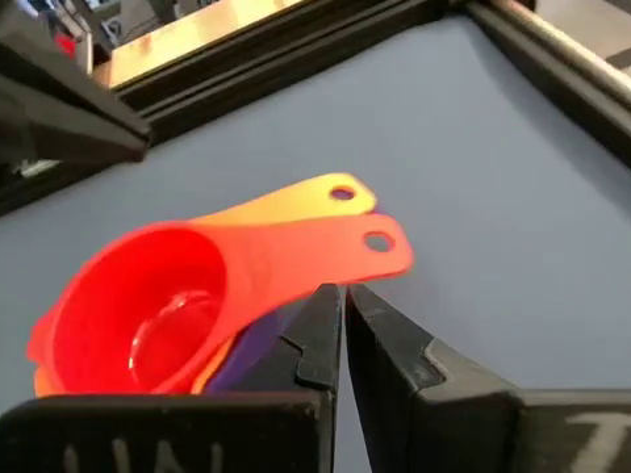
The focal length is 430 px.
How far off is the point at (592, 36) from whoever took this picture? 142.1cm, roughly.
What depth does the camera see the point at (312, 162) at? 25.9cm from the camera.
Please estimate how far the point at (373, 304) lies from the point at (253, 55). Best guess: 28.9cm.
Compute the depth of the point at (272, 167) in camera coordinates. 26.6cm or so.
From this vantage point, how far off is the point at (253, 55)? Somewhere near 32.9cm.
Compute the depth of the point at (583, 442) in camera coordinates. 3.6cm from the camera.
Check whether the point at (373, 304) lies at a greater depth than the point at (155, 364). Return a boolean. false
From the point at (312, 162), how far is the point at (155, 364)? They're about 14.2cm apart.
